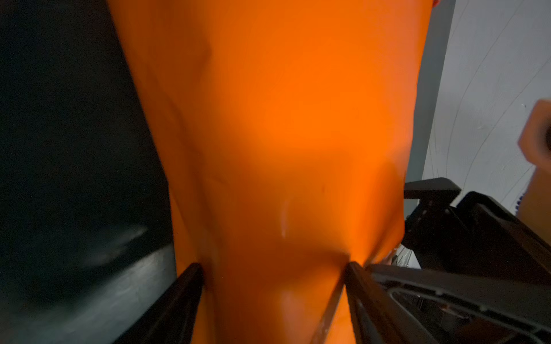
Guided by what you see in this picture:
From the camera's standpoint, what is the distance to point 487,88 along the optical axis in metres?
0.465

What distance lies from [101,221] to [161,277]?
43 mm

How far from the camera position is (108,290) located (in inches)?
3.54

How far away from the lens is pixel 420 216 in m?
0.160

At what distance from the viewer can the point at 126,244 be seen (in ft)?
0.299

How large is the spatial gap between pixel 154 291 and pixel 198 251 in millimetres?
46

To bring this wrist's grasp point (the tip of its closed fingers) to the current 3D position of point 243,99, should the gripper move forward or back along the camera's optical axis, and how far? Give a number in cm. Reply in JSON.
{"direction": "back", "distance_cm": 3.9}

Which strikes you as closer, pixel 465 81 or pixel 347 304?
pixel 347 304

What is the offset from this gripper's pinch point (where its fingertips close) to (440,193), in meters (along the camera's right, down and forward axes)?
(0.138, -0.029, 0.062)

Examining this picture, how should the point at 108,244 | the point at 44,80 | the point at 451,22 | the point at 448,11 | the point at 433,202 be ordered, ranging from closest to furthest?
the point at 44,80, the point at 108,244, the point at 433,202, the point at 448,11, the point at 451,22

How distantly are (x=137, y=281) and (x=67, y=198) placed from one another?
0.050 metres

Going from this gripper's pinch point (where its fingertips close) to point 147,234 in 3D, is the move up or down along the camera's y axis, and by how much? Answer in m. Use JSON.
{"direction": "up", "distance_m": 0.018}

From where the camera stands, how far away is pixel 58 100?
0.069 metres

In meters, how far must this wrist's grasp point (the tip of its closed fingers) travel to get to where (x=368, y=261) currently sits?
0.059

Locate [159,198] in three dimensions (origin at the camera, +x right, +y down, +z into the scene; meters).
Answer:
(-0.058, 0.016, 0.098)

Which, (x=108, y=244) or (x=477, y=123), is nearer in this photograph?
(x=108, y=244)

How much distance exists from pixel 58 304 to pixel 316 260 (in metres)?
0.109

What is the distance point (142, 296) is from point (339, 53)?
139mm

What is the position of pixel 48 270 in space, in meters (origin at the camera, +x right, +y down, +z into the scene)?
(-0.088, 0.039, 0.075)

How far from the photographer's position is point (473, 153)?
500 millimetres

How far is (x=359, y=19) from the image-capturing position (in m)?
0.063

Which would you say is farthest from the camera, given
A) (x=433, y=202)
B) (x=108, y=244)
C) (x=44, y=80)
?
(x=433, y=202)

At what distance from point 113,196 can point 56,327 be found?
2.14 inches

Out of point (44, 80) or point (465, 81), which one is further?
point (465, 81)

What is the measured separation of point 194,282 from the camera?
0.084 m

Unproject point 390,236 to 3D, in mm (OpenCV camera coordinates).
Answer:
(78, 44, 127)

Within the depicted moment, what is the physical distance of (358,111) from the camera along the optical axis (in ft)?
0.242
